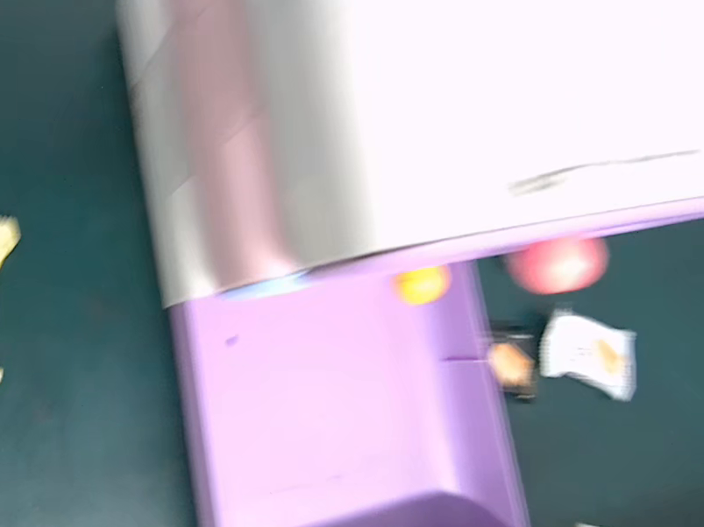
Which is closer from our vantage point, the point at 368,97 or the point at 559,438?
the point at 368,97

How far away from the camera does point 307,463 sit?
1.292 feet

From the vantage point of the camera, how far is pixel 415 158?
7.47 inches

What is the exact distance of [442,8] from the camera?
205 mm

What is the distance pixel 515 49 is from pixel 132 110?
24.9cm

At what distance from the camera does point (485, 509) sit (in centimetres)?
43.7

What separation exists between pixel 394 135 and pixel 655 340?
1.598ft

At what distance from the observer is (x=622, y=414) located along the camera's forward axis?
56.4cm

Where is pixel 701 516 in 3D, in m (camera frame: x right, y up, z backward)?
(0.266, -0.191, -0.590)

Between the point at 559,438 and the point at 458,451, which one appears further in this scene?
the point at 559,438

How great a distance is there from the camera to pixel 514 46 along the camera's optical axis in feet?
0.716

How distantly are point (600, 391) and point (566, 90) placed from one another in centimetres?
38.0

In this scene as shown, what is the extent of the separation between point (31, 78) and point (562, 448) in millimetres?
466

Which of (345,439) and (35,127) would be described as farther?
(345,439)

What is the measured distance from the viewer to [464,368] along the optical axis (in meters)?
0.441

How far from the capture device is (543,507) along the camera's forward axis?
1.637ft

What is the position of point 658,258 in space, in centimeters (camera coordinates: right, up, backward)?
(25.7, 0.6, -63.1)

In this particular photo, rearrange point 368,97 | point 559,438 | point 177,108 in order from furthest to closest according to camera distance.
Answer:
point 559,438 → point 177,108 → point 368,97

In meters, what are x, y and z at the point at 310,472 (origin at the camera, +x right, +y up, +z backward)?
(-0.030, -0.126, -0.394)

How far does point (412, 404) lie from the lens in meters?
0.449

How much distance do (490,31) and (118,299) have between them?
24.4 cm

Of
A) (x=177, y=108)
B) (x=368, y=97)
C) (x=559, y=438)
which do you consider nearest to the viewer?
(x=368, y=97)

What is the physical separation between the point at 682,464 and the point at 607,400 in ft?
0.287
